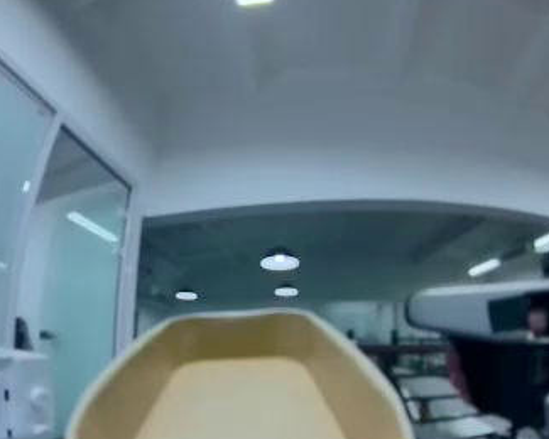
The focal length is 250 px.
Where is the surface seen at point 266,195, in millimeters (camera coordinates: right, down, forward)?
(-68, -204, 2176)

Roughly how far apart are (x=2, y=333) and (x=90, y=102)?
1.627m

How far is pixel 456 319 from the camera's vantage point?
0.127 meters

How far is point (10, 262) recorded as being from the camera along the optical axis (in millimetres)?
841

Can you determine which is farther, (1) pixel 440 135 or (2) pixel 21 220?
(1) pixel 440 135

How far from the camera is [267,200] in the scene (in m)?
2.155

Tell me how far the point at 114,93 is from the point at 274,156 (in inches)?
56.83

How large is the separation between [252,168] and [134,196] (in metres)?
1.054

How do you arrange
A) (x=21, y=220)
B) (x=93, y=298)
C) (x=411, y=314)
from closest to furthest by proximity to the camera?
(x=411, y=314)
(x=21, y=220)
(x=93, y=298)

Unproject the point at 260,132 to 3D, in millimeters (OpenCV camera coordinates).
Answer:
(-115, -826, 2490)

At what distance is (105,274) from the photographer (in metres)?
1.707

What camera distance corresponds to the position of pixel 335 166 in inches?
89.82

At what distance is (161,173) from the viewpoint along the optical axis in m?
2.376

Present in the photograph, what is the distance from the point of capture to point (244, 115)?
8.548ft

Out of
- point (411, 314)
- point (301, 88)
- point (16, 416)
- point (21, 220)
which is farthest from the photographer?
point (301, 88)

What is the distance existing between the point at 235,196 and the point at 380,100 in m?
1.815

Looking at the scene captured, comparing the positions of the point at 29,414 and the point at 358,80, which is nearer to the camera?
the point at 29,414

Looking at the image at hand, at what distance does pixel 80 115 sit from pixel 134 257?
115.9cm

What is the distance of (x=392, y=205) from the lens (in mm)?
2186

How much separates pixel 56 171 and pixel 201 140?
1.394 m

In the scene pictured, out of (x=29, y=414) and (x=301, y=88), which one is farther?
(x=301, y=88)

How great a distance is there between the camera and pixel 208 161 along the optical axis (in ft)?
7.819

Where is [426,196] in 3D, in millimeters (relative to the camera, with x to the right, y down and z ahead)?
(1300, -250, 2155)
